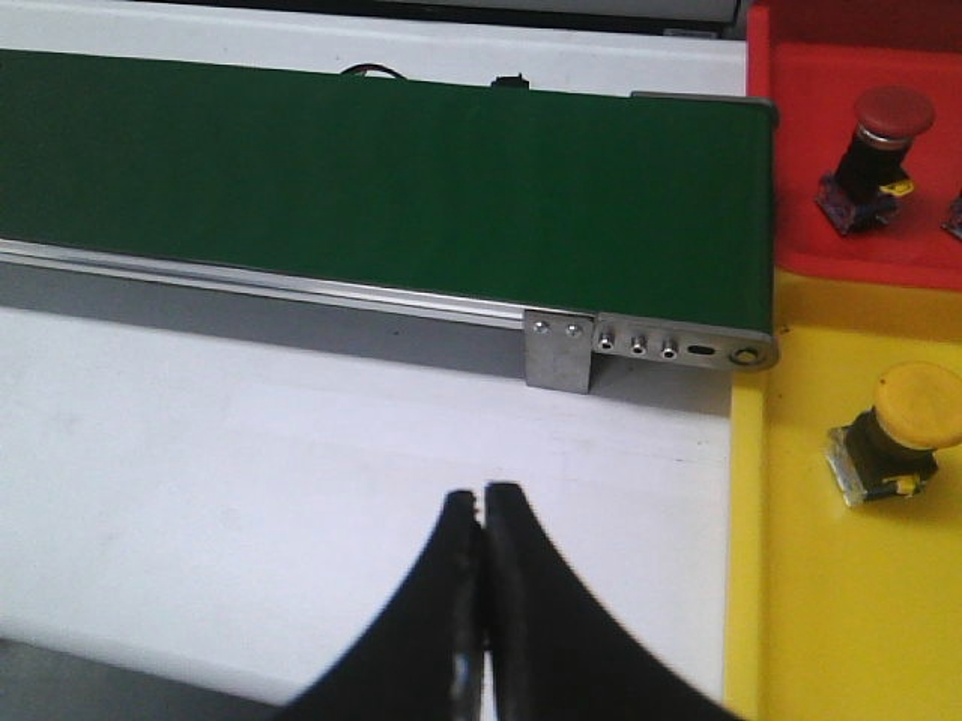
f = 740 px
**Question:** From the camera's view, which way would the red button at pixel (893, 111) have to be slid to move it away from the gripper, right or left?
**Answer:** right

**Question:** Sharing only one half of the picture, left or right, which half would mostly show the red button at pixel (893, 111)?
**Answer:** right

**Question:** If each object's y is its pixel distance from the top edge of the image, which is farther from zero, the red button at pixel (893, 111) or the yellow button at pixel (917, 394)?
**Answer:** the yellow button

**Question:** Suppose you tipped the photo onto its side so its top edge faced right. Which of the red button at pixel (893, 111) or the yellow button at pixel (917, 394) would sit nearer the left edge?
**Answer:** the yellow button

